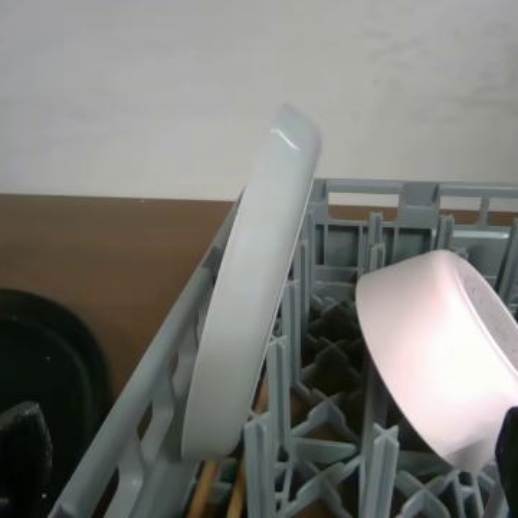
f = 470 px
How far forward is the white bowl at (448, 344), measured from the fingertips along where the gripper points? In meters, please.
0.106 m.
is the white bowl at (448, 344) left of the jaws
No.
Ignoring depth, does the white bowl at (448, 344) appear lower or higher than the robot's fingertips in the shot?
Higher.
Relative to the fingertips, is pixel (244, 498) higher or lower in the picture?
Lower.
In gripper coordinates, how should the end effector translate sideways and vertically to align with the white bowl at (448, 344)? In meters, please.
Right by 0.082 m, down by 0.053 m.
